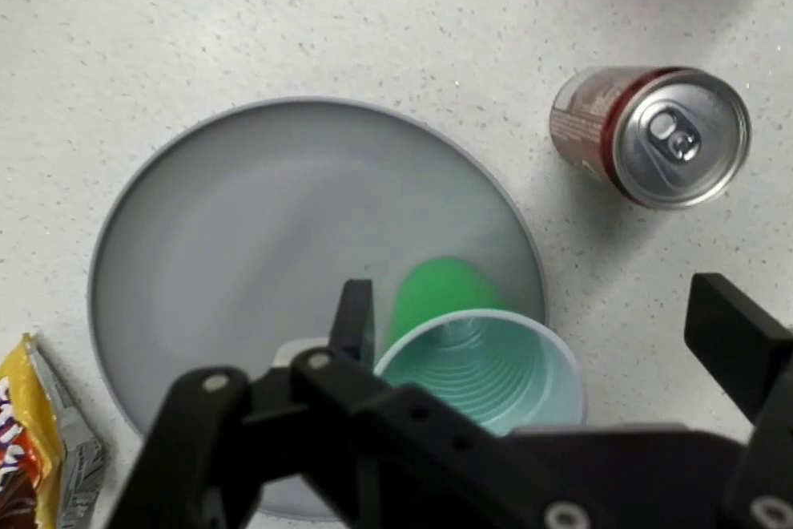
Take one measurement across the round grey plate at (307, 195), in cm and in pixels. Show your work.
Physical size ~ 24.0 cm
Opposite edges: (89, 298), (497, 186)
Size in pixels = sqrt((497 - 89)**2 + (298 - 186)**2) = 423 px
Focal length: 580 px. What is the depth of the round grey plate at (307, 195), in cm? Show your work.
Depth = focal length * physical size / size in pixels = 580 * 24.0 / 423 = 32.9 cm
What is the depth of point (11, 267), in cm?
34.2
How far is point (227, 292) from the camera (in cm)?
34.6
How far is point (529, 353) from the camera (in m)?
0.290
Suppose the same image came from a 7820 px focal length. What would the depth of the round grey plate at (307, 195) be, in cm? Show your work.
Depth = focal length * physical size / size in pixels = 7820 * 24.0 / 423 = 443.7 cm
